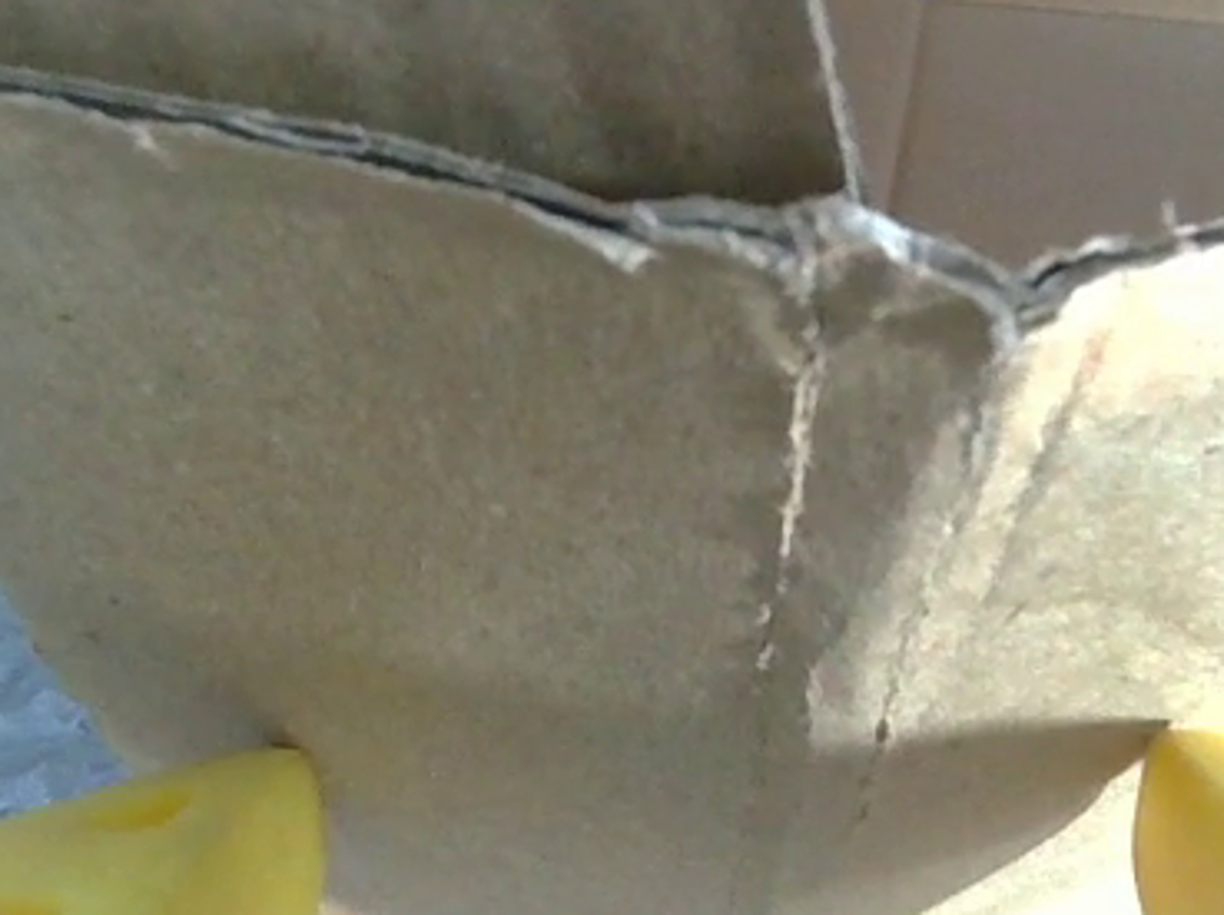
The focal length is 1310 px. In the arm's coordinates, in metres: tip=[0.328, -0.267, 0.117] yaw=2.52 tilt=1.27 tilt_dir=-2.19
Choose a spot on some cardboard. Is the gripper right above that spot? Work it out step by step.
Cardboard: pixel (280, 104)
Spot straight below the gripper: (717, 813)
Error right in the picture ≈ -0.017 m
Error up in the picture ≈ 0.004 m
Picture right, in the arm's axes = (cos(yaw), sin(yaw)) = (cos(2.52), sin(2.52)) = (-0.813, 0.582)
Picture up, in the arm's axes = (-sin(yaw), cos(yaw)) = (-0.582, -0.813)
Move = error right · picture right + error up · picture up = -0.017 · (-0.813, 0.582) + 0.004 · (-0.582, -0.813) = (0.011, -0.013) m
Goal = tip + move = (0.328, -0.267) + (0.011, -0.013) = (0.339, -0.280) m
Distance to move = √(0.011² + (-0.013)²) = 0.017 m
Lined up (within 0.02 m)? 0.017 < 0.02, so yes
